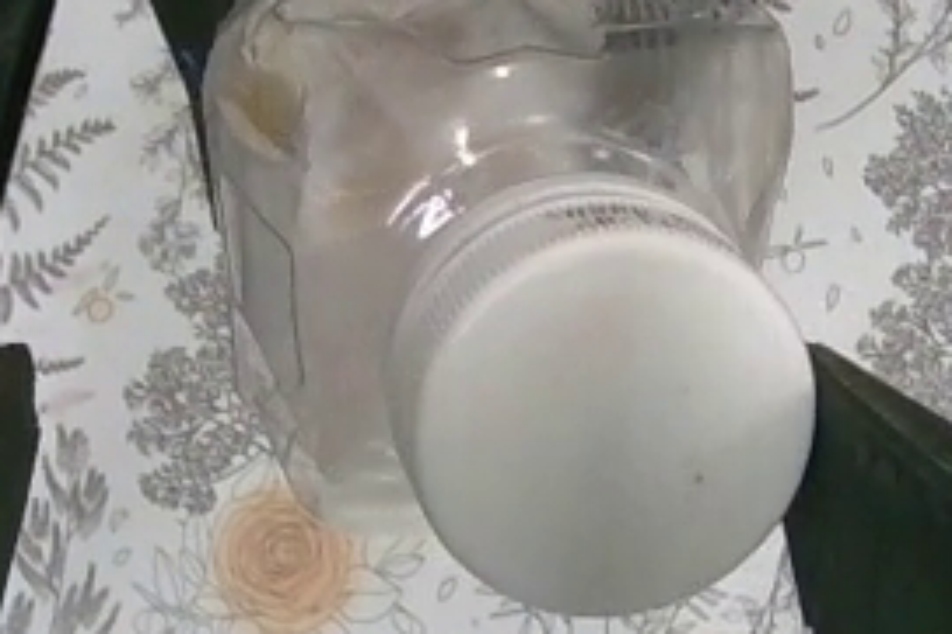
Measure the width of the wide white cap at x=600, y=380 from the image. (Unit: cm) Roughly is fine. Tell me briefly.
Probably around 4 centimeters.
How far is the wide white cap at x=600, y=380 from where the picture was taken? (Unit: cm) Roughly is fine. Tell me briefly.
The wide white cap at x=600, y=380 sits about 12 centimeters away.
